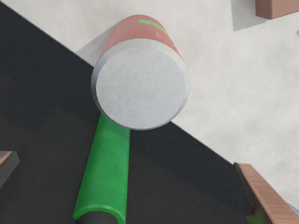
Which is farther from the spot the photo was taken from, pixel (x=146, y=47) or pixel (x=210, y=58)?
Pixel (x=210, y=58).
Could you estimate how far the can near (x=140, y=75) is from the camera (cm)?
14.1 centimeters.
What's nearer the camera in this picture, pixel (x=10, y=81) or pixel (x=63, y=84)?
Pixel (x=10, y=81).
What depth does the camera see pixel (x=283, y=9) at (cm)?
20.9 centimeters.
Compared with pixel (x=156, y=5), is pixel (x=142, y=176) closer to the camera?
Nope.
